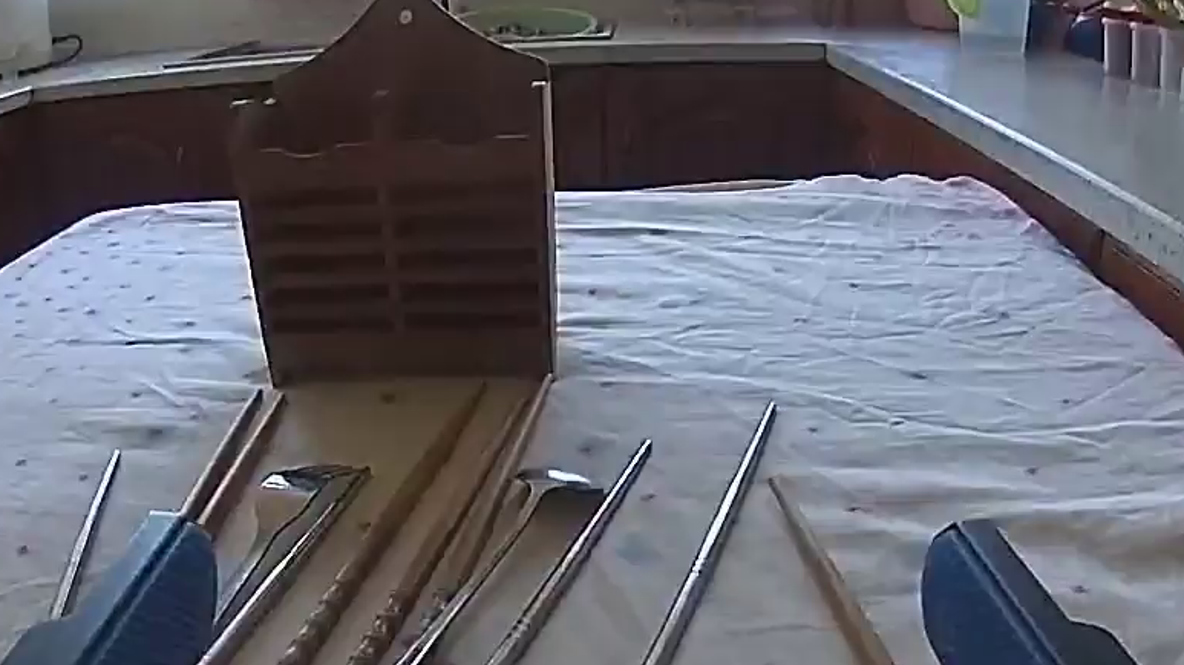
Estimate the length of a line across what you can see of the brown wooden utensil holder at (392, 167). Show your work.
True size ≈ 14.7 cm
Opposite edges: (237, 188), (552, 179)
Size in the image = √((552 - 237)² + (188 - 179)²) = 315 px
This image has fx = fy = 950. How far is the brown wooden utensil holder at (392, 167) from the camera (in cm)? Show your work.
Depth = focal length · true size / size in the image = 950 · 14.7 / 315 = 44.3 cm
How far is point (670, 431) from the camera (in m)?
0.391
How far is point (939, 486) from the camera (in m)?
0.332
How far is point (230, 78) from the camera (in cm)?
152.1
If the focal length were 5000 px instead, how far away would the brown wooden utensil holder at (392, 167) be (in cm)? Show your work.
Depth = focal length · true size / size in the image = 5000 · 14.7 / 315 = 233.3 cm
